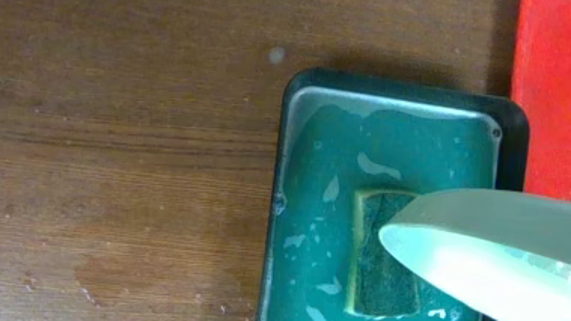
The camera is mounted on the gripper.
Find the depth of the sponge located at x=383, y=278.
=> Close to 0.356 meters.
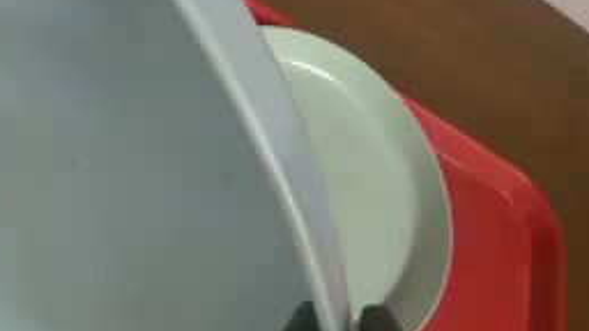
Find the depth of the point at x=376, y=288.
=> Close to 0.417 meters.
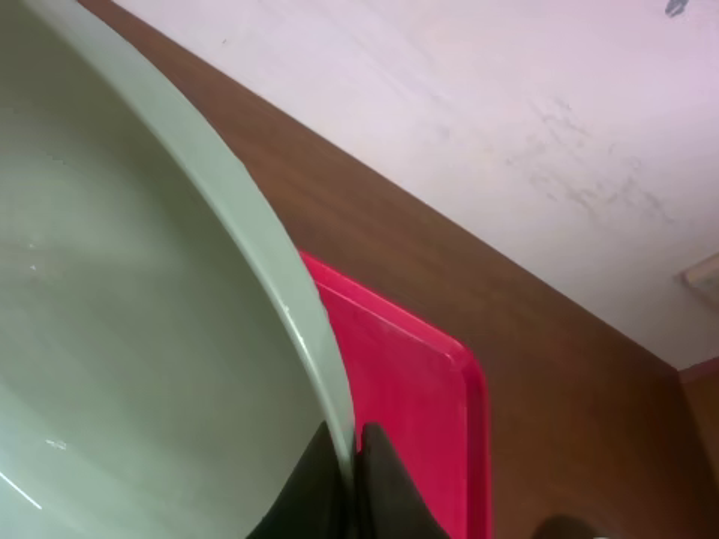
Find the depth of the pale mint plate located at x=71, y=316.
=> Close to 0.128 meters.
